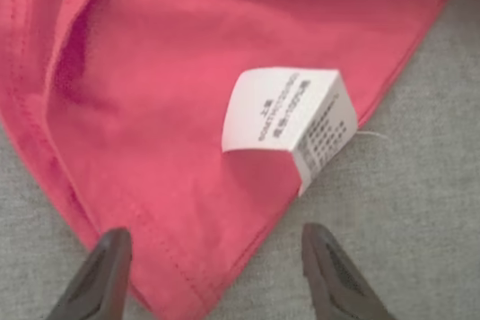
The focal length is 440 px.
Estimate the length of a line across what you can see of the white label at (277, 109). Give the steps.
Real size ≈ 3.5 cm
Endpoints: (235, 86), (342, 146)
Apparent size = √((342 − 235)² + (146 − 86)²) = 123 px
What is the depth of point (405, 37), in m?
0.148
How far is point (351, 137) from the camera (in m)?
0.130
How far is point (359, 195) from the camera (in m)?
0.141
